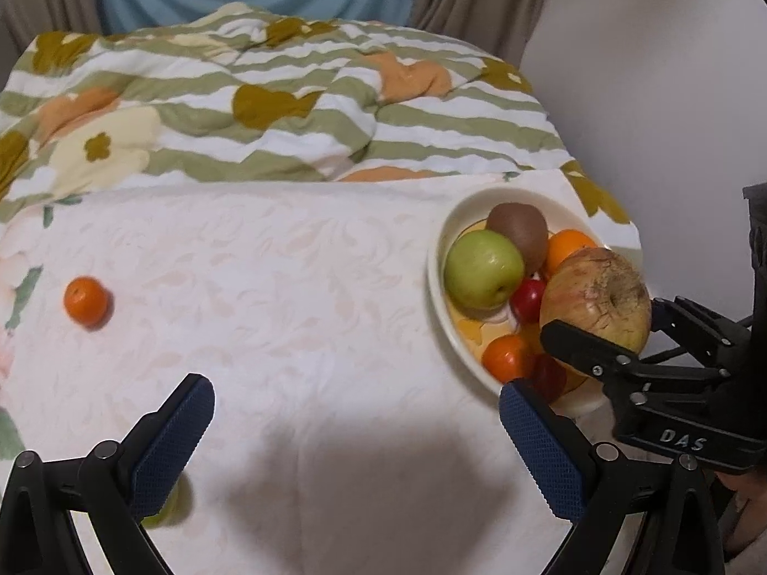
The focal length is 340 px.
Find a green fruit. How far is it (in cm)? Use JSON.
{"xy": [485, 270], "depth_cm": 20.6}
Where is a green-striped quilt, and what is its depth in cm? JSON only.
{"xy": [236, 94], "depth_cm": 56.2}
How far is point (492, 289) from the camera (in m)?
0.208
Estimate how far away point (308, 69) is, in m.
0.698
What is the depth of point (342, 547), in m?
0.160
